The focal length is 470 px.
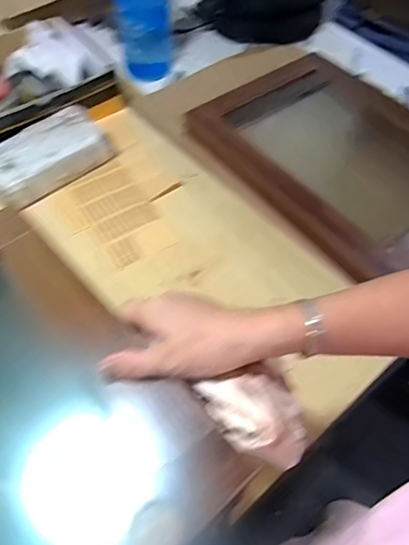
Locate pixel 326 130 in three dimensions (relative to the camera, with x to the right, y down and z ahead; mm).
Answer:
(243, -282, 927)

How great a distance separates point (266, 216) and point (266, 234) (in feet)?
0.105

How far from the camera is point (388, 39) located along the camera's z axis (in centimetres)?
173.4

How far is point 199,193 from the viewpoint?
2.631 ft

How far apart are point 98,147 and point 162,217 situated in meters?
0.163

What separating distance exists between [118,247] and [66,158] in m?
0.176

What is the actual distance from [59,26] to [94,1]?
0.223m

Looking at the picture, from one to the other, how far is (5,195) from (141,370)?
0.502 metres

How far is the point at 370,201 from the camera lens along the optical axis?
0.900 meters

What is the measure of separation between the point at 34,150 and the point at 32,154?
0.034 feet

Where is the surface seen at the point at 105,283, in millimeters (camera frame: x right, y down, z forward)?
(-146, 16, 692)

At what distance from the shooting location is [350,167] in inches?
35.91

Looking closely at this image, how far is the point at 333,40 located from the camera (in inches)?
46.26

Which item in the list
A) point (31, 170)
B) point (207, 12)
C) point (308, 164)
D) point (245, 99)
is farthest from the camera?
point (207, 12)

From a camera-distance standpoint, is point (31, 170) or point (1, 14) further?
point (1, 14)

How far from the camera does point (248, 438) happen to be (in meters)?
0.341

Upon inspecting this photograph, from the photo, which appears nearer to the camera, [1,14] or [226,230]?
[226,230]

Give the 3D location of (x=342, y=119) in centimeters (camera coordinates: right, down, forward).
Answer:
(27.0, -29.9, 91.1)

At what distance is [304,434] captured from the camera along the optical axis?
1.209ft

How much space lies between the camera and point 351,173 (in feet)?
2.996

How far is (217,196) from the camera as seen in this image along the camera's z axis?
80.1 centimetres

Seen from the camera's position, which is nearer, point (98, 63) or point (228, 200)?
point (228, 200)

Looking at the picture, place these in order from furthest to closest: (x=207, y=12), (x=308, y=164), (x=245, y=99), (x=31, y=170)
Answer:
1. (x=207, y=12)
2. (x=308, y=164)
3. (x=245, y=99)
4. (x=31, y=170)
